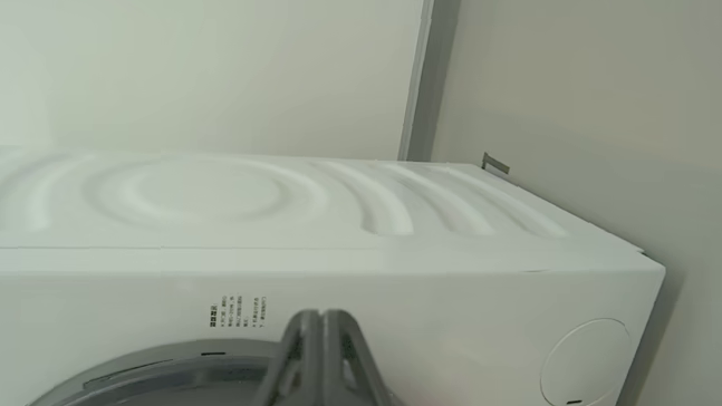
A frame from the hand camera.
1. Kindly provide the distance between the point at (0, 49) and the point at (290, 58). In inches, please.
15.2 in.
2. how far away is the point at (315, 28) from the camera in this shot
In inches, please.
32.7 in.
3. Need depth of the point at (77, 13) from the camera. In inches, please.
27.7 in.
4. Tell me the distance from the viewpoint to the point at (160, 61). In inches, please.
29.9 in.
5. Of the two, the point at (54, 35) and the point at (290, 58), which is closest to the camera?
The point at (54, 35).
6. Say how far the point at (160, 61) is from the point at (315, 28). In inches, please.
8.9 in.
